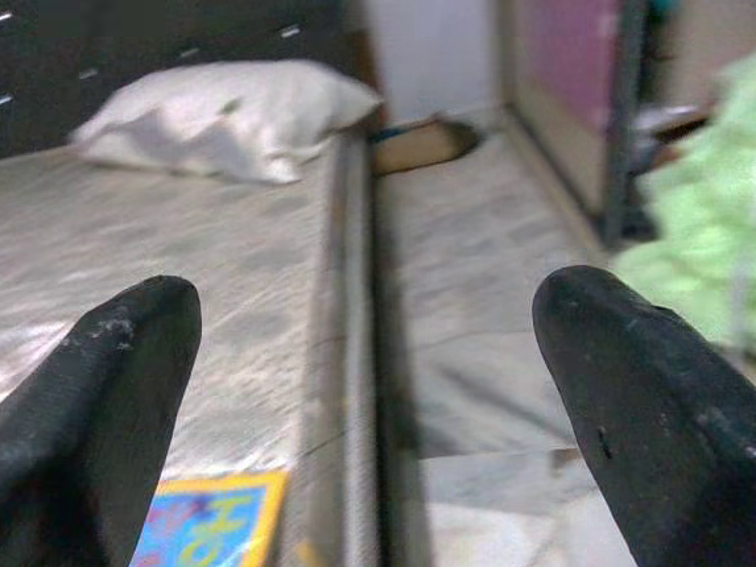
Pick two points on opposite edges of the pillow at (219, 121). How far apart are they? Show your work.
Actual span ≈ 61.3 cm
Edges: (87, 121), (358, 121)
Apparent span = 358 − 87 = 271 px
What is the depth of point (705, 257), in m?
0.721
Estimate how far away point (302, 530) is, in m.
0.408
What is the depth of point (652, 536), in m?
0.069
